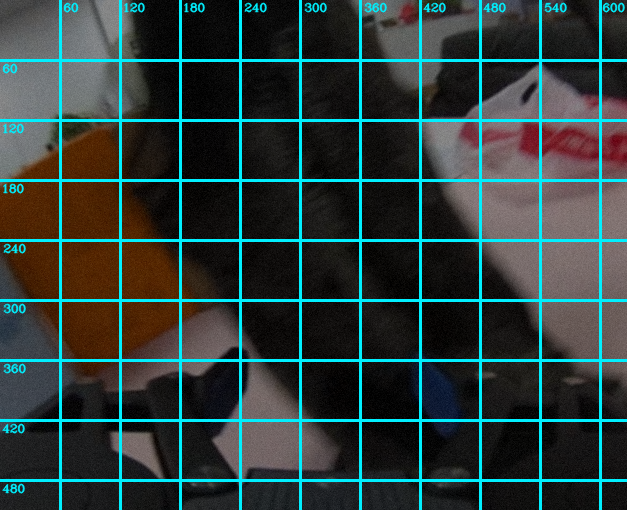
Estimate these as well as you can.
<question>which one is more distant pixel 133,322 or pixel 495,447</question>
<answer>Pixel 133,322.</answer>
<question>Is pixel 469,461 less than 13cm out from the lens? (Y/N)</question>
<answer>Y.</answer>
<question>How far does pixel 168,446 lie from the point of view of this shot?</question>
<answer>Approximately 7.0cm.</answer>
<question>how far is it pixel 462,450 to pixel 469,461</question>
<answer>Approximately 0.4cm.</answer>
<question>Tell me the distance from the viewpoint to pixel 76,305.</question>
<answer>Approximately 44.4cm.</answer>
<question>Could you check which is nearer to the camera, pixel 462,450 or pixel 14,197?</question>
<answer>Pixel 462,450.</answer>
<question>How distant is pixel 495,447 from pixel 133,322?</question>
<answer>Approximately 49.5cm.</answer>
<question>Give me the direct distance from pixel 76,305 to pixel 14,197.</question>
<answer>Approximately 15.2cm.</answer>
